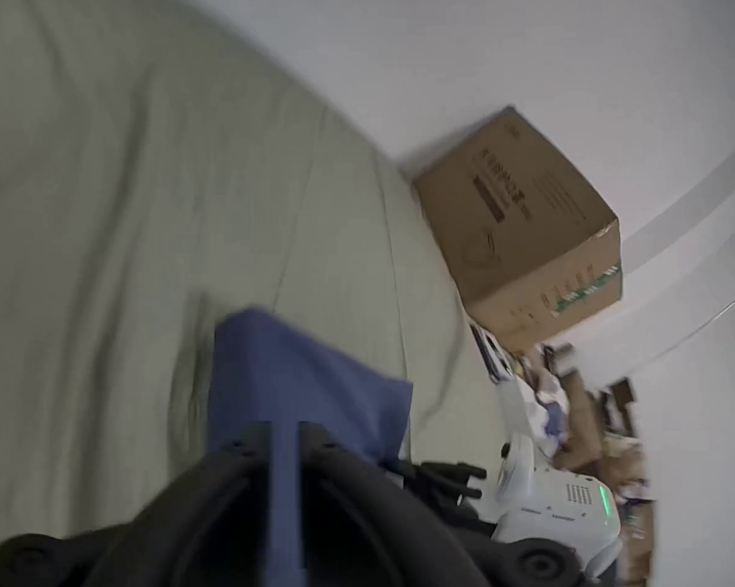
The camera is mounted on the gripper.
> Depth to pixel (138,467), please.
0.144m
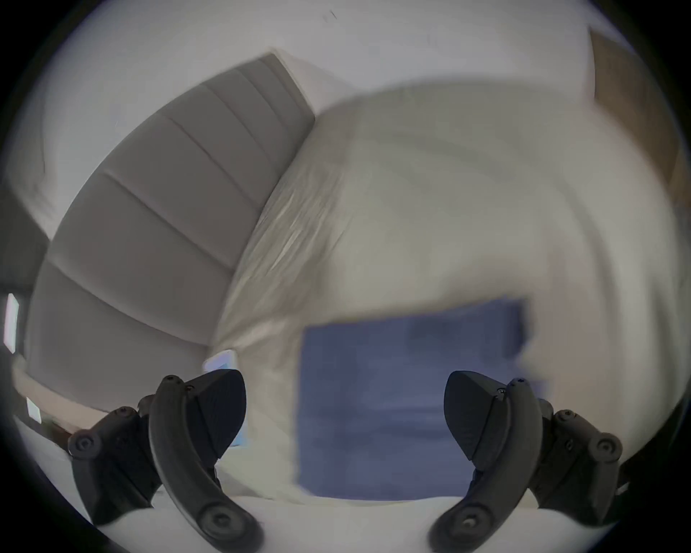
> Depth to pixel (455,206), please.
0.268m
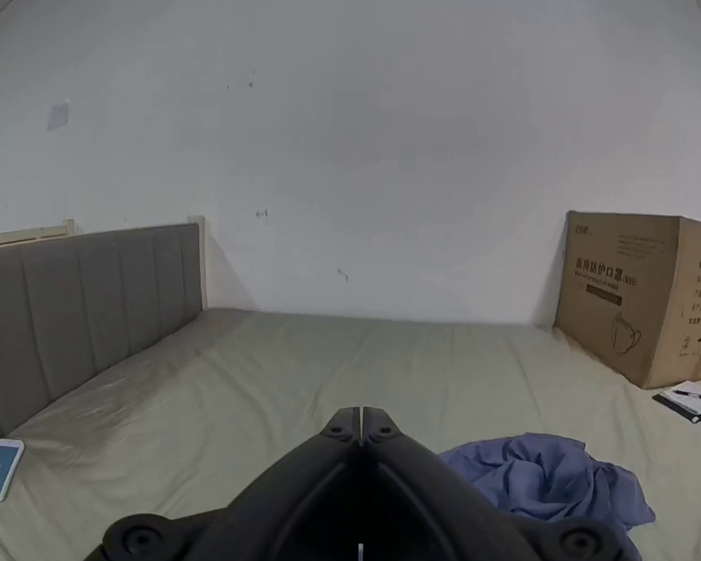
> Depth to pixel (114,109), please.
1.177m
